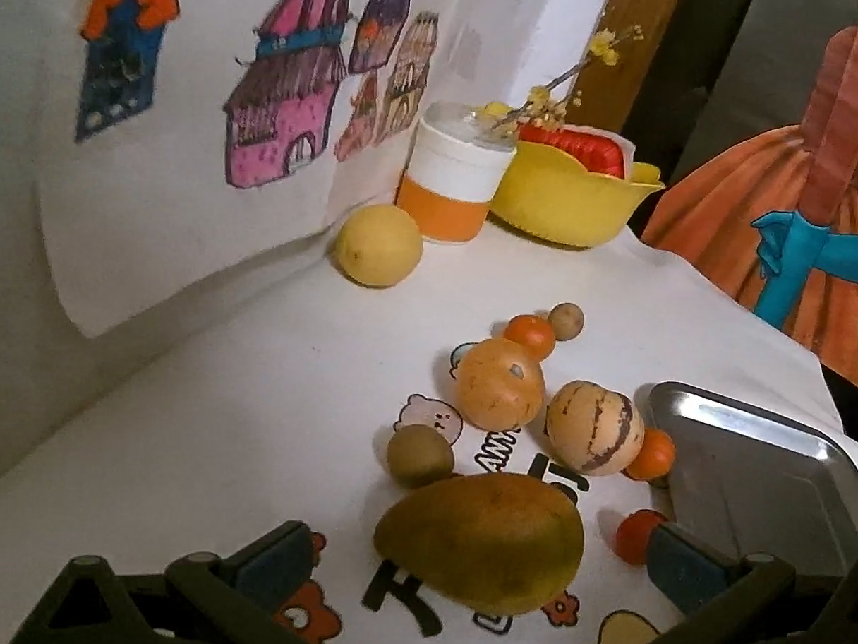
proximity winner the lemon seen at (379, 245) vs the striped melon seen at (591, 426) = striped melon
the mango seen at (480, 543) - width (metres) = 0.066
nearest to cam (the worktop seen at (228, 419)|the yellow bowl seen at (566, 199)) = worktop
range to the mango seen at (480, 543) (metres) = 0.168
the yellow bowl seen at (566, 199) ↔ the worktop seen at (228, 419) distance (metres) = 0.360
